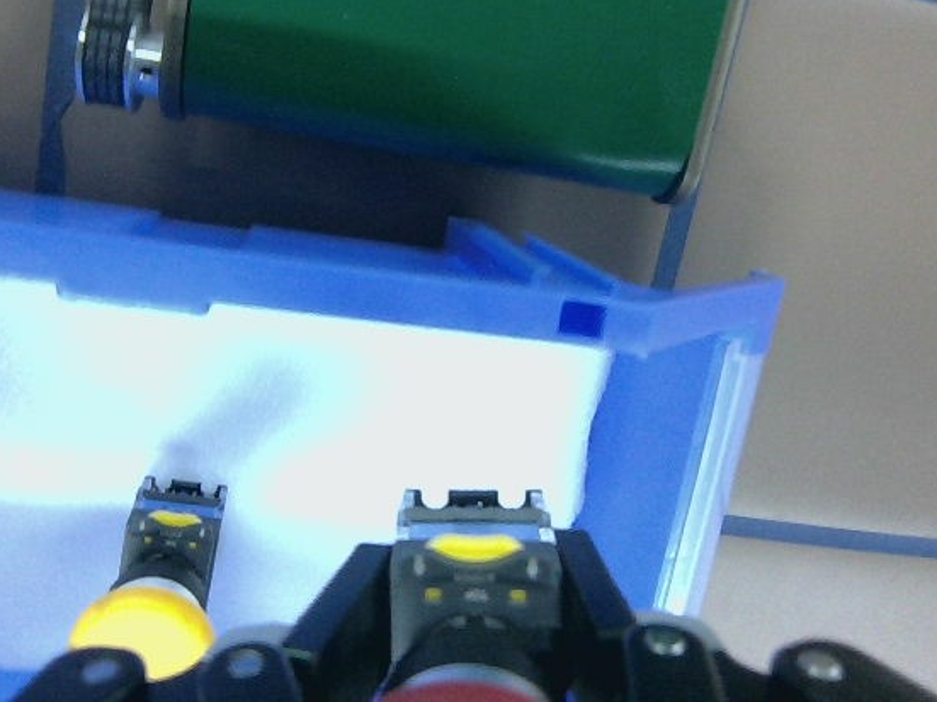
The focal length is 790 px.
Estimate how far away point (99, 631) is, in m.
0.213
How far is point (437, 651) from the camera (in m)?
0.122
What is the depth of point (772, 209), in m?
0.321
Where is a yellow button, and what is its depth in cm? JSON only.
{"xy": [458, 548], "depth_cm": 14.1}
